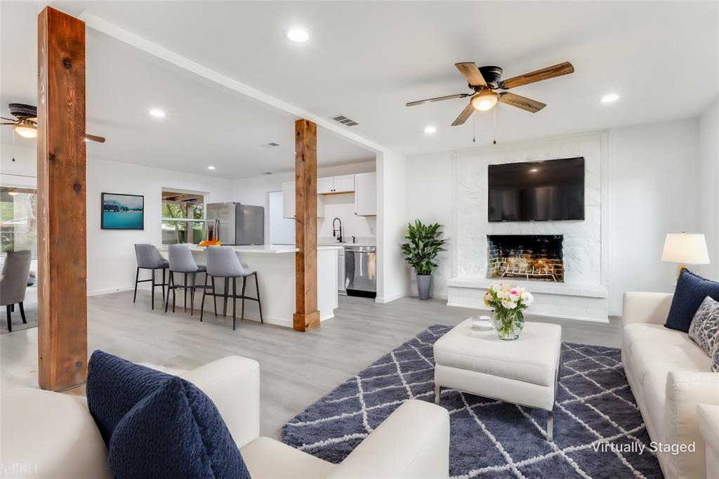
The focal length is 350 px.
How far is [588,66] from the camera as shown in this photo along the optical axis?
3027 millimetres

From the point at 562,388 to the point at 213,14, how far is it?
3.55 metres

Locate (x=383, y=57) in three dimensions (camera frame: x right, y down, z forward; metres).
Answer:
(0.20, -1.48, 2.89)

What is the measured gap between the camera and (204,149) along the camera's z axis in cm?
595

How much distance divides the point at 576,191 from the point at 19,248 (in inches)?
329

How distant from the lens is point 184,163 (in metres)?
7.03

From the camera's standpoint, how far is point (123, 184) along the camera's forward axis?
6844 millimetres

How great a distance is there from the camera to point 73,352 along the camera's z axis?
2.23 meters

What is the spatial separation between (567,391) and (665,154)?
3.82m

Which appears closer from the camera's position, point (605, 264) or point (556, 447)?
point (556, 447)

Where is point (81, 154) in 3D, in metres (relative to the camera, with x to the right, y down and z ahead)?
(-1.79, -0.55, 2.28)

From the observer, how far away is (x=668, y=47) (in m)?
2.72

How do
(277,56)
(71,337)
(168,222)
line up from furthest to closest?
(168,222) > (277,56) > (71,337)

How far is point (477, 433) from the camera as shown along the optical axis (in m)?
2.02

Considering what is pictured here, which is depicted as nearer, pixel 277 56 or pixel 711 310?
pixel 711 310

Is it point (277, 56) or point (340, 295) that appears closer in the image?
point (277, 56)

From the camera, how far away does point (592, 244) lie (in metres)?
5.00

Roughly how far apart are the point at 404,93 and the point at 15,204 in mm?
6167

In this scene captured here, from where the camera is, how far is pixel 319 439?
1943mm

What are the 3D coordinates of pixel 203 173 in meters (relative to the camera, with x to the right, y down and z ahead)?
(-3.56, -1.51, 8.09)

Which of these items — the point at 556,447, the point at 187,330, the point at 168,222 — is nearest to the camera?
the point at 556,447

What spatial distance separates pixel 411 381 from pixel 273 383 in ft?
3.43

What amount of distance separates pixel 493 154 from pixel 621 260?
92.0 inches
